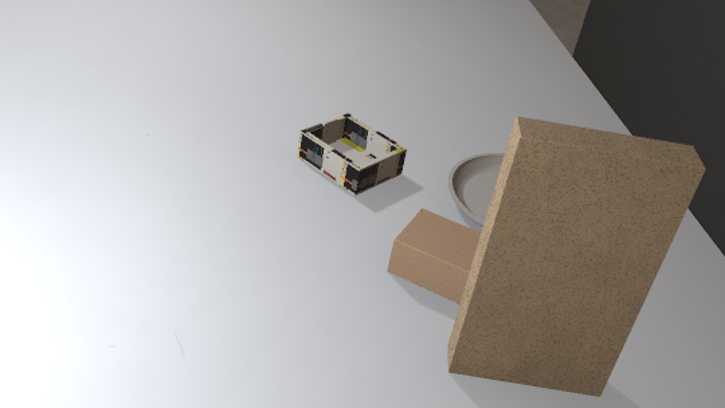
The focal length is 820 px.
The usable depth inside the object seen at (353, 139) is 29 millimetres.
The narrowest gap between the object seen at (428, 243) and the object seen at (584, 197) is 54 millimetres.
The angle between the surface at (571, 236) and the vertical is 0°.
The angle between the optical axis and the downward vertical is 55°.
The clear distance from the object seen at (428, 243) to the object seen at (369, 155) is 89 millimetres.
